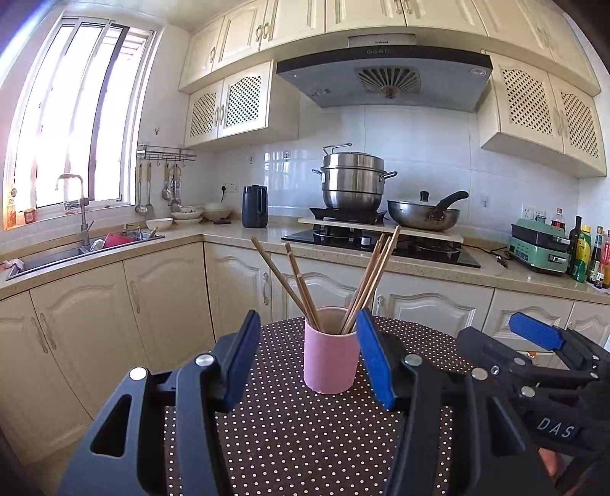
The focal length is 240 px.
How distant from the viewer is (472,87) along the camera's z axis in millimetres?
616

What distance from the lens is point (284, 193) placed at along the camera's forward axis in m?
1.492

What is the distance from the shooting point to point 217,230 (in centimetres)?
116.3

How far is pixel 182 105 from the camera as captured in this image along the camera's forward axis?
1259 mm

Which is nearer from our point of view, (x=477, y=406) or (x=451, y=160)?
(x=477, y=406)

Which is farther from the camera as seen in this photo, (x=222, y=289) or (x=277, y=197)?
(x=277, y=197)

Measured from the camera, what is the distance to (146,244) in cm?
77.9

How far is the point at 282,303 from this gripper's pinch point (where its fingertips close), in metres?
0.820

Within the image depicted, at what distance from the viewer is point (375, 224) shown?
87.5cm

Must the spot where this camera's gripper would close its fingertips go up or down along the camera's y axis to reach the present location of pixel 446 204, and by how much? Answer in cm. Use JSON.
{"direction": "up", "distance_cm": 19.9}

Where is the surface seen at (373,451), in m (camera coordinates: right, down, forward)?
(0.078, 0.232, 0.197)

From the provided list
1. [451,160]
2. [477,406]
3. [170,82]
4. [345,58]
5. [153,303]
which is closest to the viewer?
[477,406]

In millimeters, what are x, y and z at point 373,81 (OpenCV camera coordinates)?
(309, -804, 839)

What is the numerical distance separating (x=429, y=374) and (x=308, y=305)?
0.178 meters

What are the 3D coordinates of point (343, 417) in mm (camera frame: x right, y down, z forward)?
(49, 216, 256)

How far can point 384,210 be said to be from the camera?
1.201 metres

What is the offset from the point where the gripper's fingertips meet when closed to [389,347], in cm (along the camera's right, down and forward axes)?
(3.5, 0.4, -4.2)

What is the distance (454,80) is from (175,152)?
168.3cm

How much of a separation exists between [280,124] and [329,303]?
98.8 cm

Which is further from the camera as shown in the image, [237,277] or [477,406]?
[237,277]

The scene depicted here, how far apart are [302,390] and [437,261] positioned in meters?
0.610

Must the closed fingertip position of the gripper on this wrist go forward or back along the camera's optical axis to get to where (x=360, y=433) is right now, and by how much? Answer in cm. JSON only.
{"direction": "forward", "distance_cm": 9.8}

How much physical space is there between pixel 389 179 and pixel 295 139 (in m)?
0.634

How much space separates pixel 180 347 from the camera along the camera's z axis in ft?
3.224

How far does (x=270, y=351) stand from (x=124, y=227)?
47.82 inches

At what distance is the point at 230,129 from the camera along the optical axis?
1181 mm

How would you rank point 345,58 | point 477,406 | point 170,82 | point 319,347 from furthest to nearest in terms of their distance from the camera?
point 170,82 > point 345,58 > point 319,347 > point 477,406
